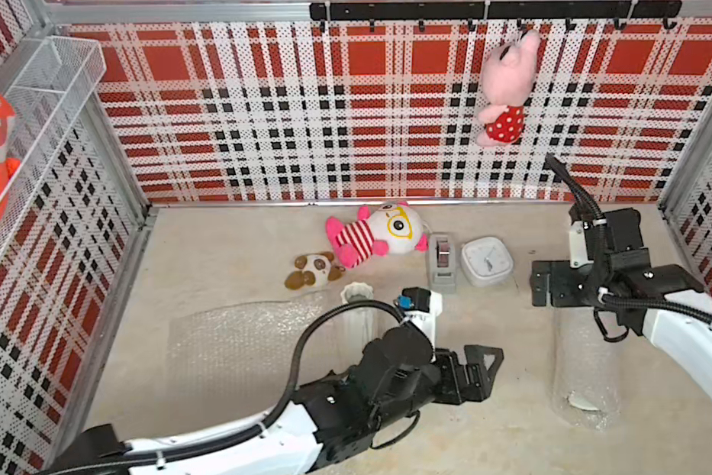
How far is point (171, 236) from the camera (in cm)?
121.5
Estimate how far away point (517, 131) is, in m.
1.025
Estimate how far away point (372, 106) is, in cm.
109.8
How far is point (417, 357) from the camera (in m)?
0.586
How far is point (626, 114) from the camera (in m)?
1.110
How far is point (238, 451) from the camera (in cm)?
50.0
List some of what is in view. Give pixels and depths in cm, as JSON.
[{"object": "grey tape dispenser", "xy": [445, 247], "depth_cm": 109.0}, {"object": "pink striped owl plush", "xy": [394, 228], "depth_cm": 109.0}, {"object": "pink pig plush toy", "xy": [509, 72], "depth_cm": 92.6}]
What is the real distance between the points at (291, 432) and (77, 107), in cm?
64.2
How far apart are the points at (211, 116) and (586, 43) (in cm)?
71.8
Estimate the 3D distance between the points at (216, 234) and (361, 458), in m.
0.601
